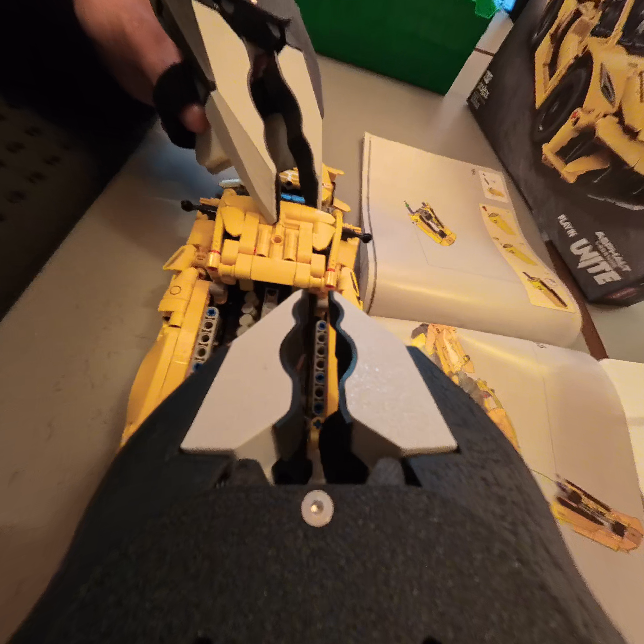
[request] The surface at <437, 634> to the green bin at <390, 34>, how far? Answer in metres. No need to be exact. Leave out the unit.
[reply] 0.58
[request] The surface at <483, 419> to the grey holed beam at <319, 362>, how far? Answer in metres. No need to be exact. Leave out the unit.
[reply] 0.10
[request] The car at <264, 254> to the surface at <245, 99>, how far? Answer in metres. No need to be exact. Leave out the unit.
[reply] 0.08
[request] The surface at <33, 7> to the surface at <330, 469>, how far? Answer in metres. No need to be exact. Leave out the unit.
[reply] 0.36
